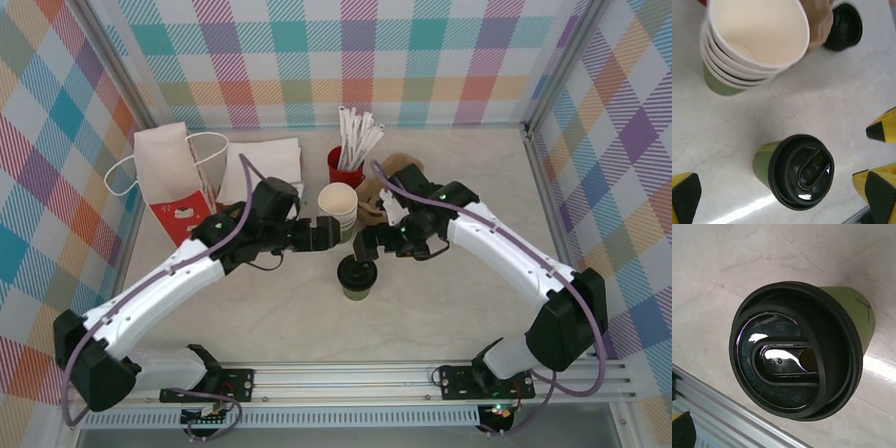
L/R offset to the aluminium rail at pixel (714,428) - Left: 0.156 m
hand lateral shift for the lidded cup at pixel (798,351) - Left: 0.011 m
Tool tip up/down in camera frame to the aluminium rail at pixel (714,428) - Down
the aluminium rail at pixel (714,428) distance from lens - 0.386 m
